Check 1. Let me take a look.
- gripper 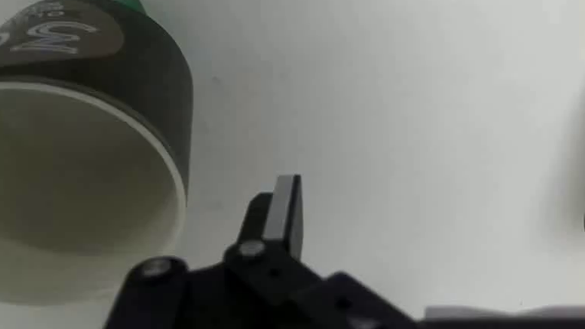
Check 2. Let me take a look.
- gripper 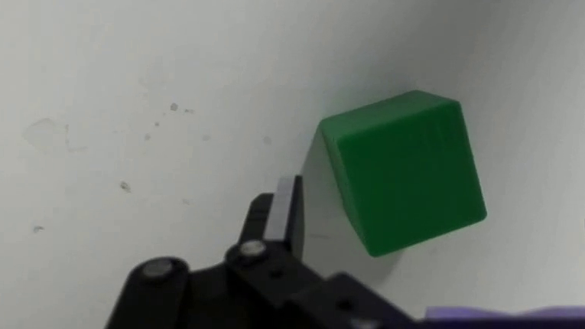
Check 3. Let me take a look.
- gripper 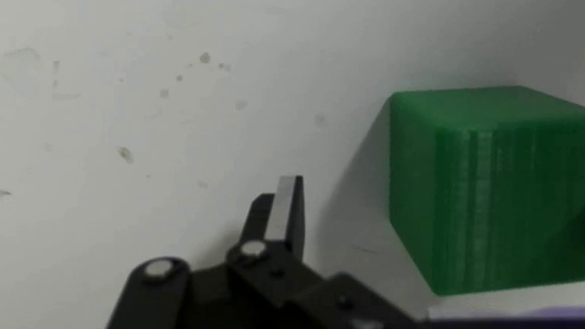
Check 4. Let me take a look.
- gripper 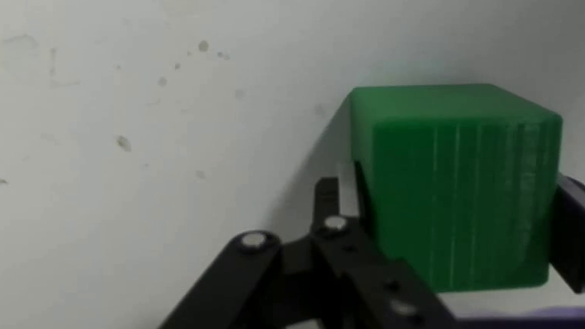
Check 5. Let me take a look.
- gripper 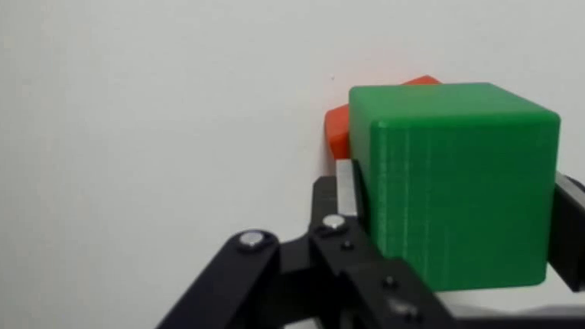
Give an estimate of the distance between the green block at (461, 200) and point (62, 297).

Approx. 20.2 cm

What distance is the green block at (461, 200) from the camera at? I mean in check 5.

Approx. 14.2 cm

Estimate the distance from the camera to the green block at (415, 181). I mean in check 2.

Approx. 19.7 cm

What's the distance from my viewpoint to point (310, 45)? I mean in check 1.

Approx. 29.7 cm

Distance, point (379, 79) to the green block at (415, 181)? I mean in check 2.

Approx. 6.2 cm

